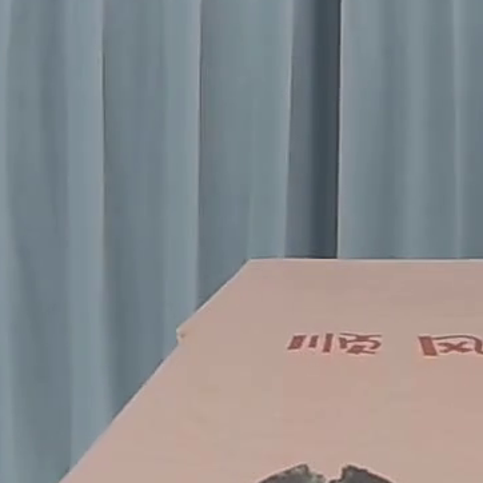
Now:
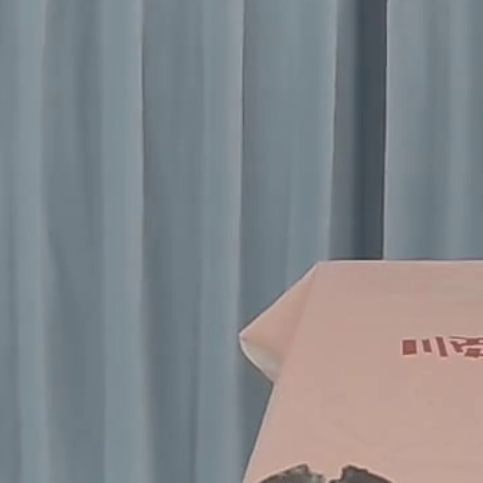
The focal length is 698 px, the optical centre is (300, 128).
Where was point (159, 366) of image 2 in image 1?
[121, 362]
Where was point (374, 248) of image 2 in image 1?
[328, 248]
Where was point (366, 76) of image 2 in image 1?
[323, 77]
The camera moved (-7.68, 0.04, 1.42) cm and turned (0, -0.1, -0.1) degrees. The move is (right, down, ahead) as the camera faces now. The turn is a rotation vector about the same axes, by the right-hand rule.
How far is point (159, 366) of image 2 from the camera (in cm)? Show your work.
In image 1: (121, 362)
Lens distortion: too large to triangulate
Depth by eye ~ 131.5 cm
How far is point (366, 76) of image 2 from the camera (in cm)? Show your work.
In image 1: (323, 77)
Lens distortion: small
Without the rotation = (323, 77) rotated by (0, 0.1, 0.1) degrees = (324, 77)
Shift in x = 324 - 366 = -42 px
Pixels from centre = 324 - 300 = 24 px
Depth = (focal length * move right - pixels from centre * move ahead) / shift = (698 * (-7.68) - 24 * 1.42) / (-42) = (-5360.64 - 34.08) / (-42) = -5394.72 / (-42) = 128.4 cm
